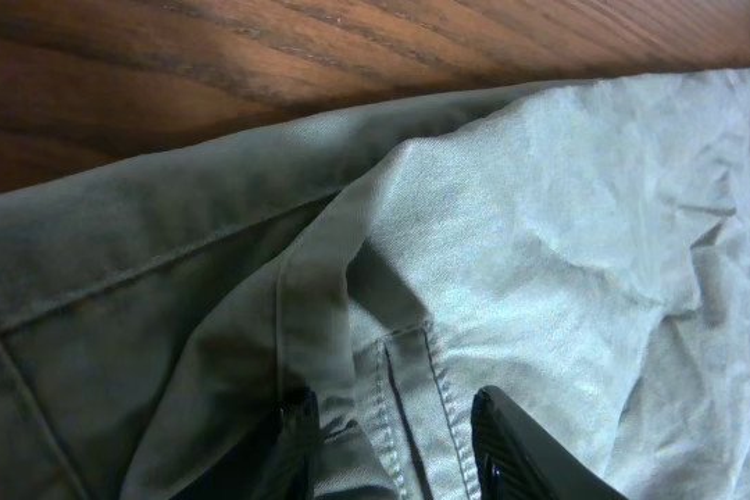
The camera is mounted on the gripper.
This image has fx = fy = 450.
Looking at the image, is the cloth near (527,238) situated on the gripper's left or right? Right.
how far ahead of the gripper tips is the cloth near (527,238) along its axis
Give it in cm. 5.4 cm.
